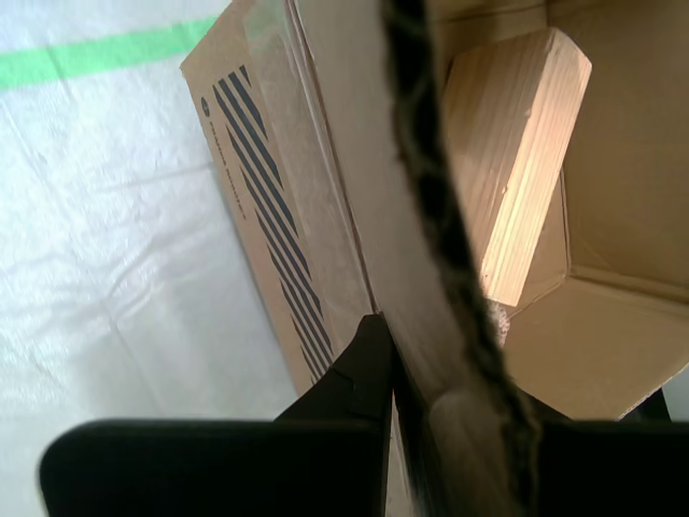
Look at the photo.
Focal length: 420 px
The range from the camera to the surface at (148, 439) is 3.3 cm.
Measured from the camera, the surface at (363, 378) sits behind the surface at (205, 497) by 3.3 cm.
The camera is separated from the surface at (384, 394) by 6.5 cm.
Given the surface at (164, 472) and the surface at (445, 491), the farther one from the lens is the surface at (445, 491).
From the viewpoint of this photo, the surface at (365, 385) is 6.6 cm away.
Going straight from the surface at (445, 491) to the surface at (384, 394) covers 1.9 cm.
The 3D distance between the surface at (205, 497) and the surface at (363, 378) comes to 3.6 cm.
